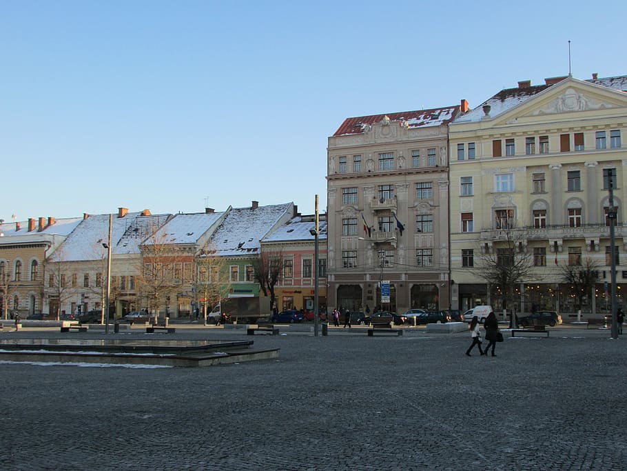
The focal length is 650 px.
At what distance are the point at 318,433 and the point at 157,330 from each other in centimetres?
3410

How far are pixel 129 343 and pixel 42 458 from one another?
19543 millimetres

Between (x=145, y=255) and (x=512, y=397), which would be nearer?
(x=512, y=397)

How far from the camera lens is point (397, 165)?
63312 mm

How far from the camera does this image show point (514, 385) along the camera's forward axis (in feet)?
44.3

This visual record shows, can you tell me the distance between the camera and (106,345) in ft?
73.5

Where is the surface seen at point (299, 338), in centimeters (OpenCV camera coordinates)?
(-73, 531, 3359)

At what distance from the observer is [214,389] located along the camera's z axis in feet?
41.6

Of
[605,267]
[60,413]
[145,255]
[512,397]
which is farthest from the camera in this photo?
[145,255]

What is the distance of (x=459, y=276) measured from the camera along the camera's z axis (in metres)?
59.8

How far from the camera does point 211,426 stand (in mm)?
8750

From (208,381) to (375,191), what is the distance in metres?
51.2

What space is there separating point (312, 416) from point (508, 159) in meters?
53.4

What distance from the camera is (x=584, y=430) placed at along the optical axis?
863cm

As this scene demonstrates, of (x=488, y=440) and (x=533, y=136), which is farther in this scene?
(x=533, y=136)

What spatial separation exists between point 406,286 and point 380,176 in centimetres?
1105

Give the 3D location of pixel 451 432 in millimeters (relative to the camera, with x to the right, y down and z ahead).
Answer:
(1784, 2544, 8445)

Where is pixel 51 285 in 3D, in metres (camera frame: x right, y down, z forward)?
(-29.54, 5.59, 73.69)

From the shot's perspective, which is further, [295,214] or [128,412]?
[295,214]

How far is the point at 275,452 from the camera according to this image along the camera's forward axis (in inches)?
288

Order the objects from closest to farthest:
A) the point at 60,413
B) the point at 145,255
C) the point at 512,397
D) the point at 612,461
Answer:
the point at 612,461 → the point at 60,413 → the point at 512,397 → the point at 145,255

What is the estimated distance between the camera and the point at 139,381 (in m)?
14.0

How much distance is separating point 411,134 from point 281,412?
55354mm
